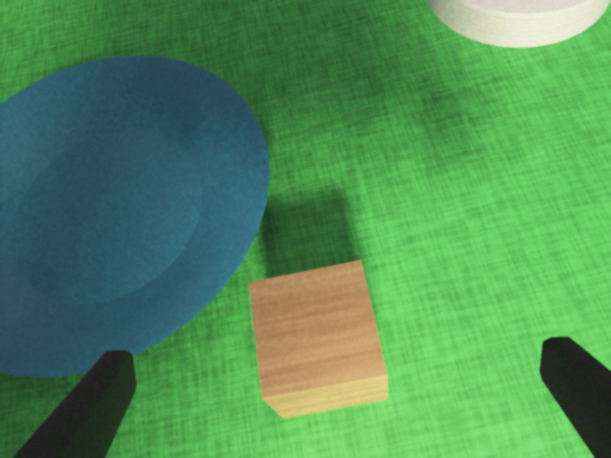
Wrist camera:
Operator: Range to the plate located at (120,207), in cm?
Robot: 29.5 cm.
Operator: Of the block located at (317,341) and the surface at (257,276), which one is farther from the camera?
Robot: The surface at (257,276).
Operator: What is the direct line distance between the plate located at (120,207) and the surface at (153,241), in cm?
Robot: 3.1 cm.
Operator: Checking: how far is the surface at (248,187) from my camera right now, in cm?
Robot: 27.2 cm.
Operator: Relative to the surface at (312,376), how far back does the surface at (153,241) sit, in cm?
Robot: 8.5 cm.
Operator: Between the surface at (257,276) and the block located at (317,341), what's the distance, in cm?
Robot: 7.5 cm.
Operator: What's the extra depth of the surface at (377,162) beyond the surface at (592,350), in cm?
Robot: 5.9 cm.
